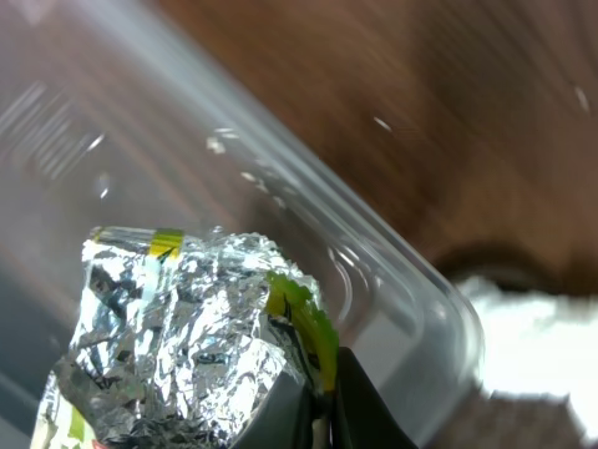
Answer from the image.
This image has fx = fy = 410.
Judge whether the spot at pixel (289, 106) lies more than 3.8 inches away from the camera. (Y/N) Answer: Y
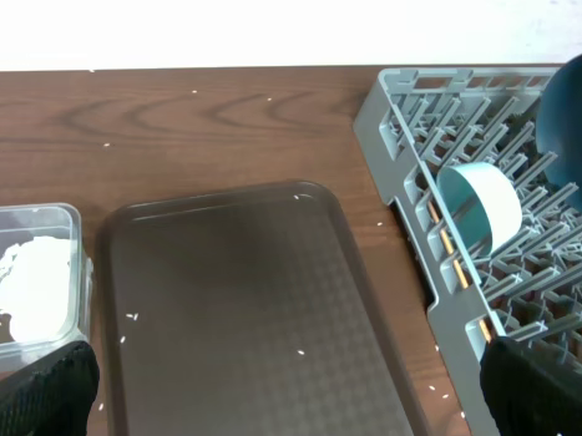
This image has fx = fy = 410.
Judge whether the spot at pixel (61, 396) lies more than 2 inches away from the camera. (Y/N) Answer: Y
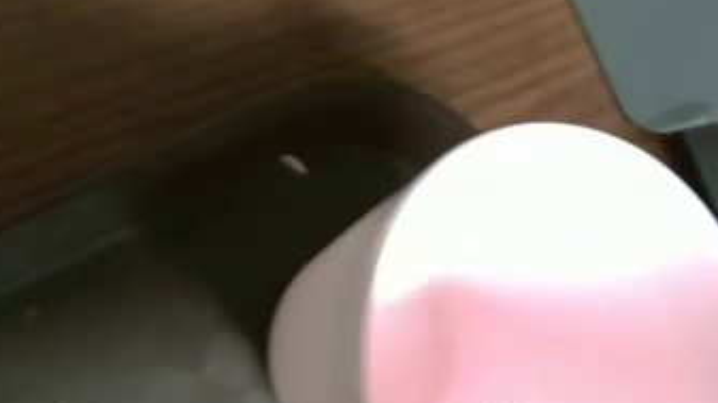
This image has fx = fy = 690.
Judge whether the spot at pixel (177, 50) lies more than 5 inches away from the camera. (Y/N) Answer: Y
